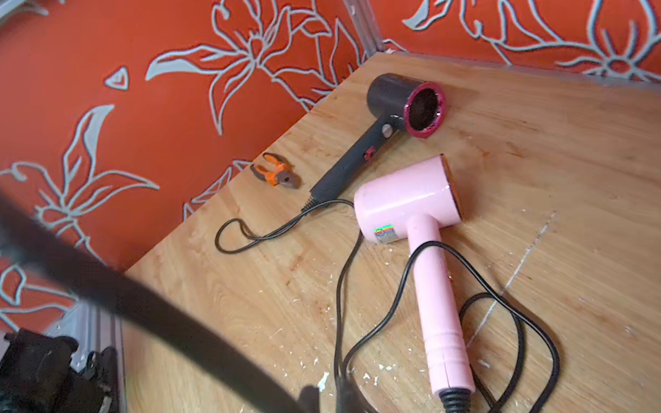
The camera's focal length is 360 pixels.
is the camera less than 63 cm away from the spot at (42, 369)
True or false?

True.

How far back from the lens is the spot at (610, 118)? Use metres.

0.418

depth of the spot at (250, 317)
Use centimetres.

48.5

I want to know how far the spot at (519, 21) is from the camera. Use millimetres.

533

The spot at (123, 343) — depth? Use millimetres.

575

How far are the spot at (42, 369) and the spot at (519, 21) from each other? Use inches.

29.7

